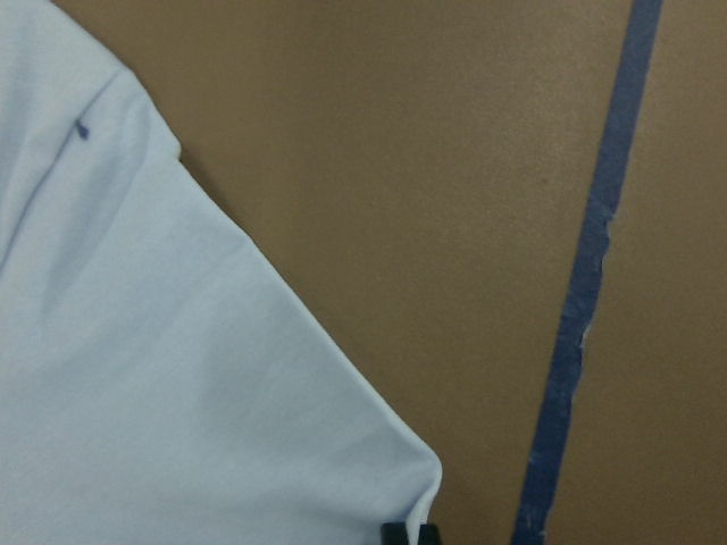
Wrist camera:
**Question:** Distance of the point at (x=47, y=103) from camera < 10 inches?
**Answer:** Yes.

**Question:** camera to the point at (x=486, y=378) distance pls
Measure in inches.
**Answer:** 6.7 inches.

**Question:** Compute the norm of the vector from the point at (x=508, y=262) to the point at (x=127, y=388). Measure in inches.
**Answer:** 5.3 inches.

